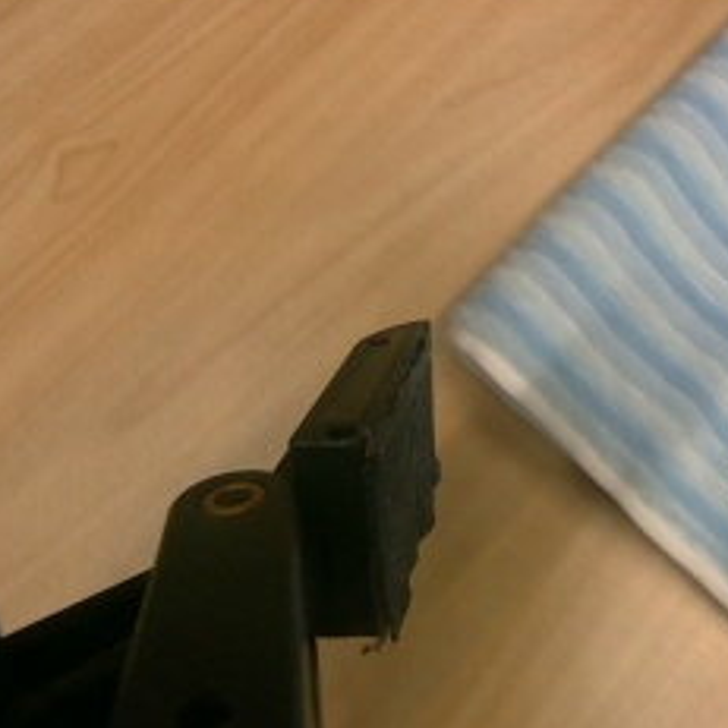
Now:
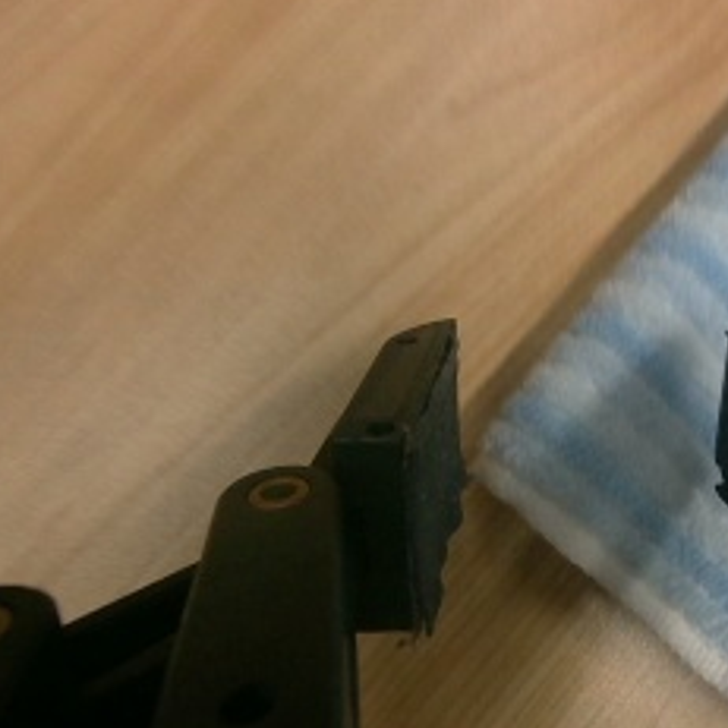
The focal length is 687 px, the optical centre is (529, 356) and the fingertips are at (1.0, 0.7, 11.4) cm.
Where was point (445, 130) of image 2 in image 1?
[440, 119]
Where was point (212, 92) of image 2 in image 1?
[279, 89]
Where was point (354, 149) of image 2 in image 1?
[375, 131]
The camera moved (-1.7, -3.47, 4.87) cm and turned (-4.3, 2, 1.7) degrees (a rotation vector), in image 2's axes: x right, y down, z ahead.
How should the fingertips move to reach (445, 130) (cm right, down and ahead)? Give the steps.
Match in image 1: (440, 119)
Lens distortion: small
With the camera's turn undone = (440, 119) rotated by (4.3, -2, -1.7) degrees = (404, 61)
Parallax in y = 61 - 130 = -69 px
Pixels from centre = 61 - 356 = -295 px
Depth = (focal length * move down - pixels from centre * move ahead) / parallax = (687 * (-3.47) - (-295) * 4.87) / (-69) = (-2383.89 - (-1436.65)) / (-69) = -947.24 / (-69) = 13.7 cm
Right of the camera = (x - centre x) * depth / focal length = (445 - 529) * 13.7 / 687 = -1.7 cm
Down from the camera = (y - centre y) * depth / focal length = (130 - 356) * 13.7 / 687 = -4.5 cm
Offset = (right, down, depth) - fingertips = (-1.7, -4.5, 13.7) - (1.0, 0.7, 11.4) = (-2.7, -5.2, 2.3) cm
Would closing now pinch that exact spot? no
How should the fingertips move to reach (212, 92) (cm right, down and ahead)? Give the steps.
Match in image 1: (279, 89)
Lens distortion: small
With the camera's turn undone = (279, 89) rotated by (4.3, -2, -1.7) degrees = (234, 32)
Parallax in y = 32 - 92 = -60 px
Pixels from centre = 32 - 356 = -324 px
Depth = (focal length * move down - pixels from centre * move ahead) / parallax = (687 * (-3.47) - (-324) * 4.87) / (-60) = (-2383.89 - (-1577.88)) / (-60) = -806.01 / (-60) = 13.4 cm
Right of the camera = (x - centre x) * depth / focal length = (212 - 529) * 13.4 / 687 = -6.2 cm
Down from the camera = (y - centre y) * depth / focal length = (92 - 356) * 13.4 / 687 = -5.1 cm
Offset = (right, down, depth) - fingertips = (-6.2, -5.1, 13.4) - (1.0, 0.7, 11.4) = (-7.2, -5.8, 2.0) cm
Would closing now pinch that exact spot? no
